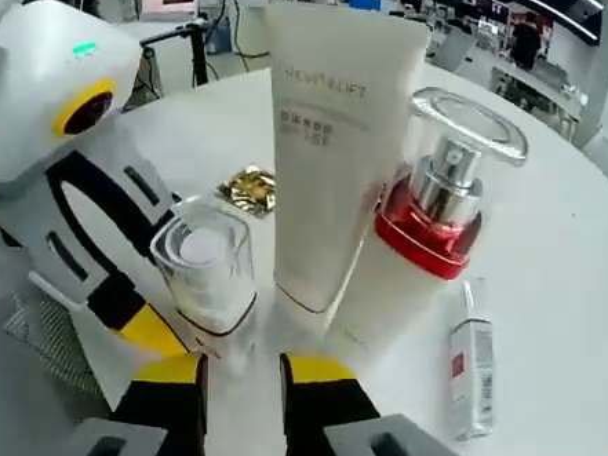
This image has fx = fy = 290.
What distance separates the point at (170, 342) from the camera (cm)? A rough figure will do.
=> The camera is 13 cm from the point at (170, 342).
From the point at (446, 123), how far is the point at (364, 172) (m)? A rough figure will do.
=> 0.04 m or so.
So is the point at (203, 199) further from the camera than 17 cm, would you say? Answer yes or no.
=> yes
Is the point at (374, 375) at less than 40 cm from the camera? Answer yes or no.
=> yes
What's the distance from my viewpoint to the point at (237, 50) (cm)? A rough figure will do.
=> 315 cm.
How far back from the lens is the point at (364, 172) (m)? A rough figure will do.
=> About 0.10 m.
